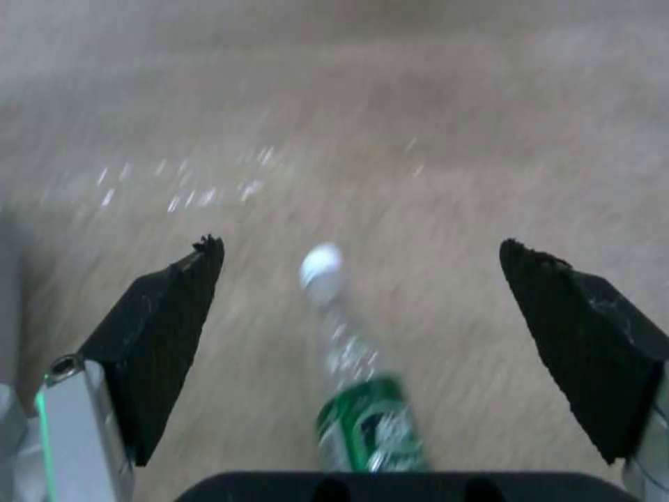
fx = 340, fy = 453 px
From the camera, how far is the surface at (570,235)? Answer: 326 millimeters
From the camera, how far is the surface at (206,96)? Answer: 387 millimeters
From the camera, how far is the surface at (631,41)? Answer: 470 millimeters
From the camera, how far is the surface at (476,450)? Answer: 241 millimeters
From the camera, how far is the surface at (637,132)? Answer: 392 millimeters
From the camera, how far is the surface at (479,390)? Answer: 259 millimeters
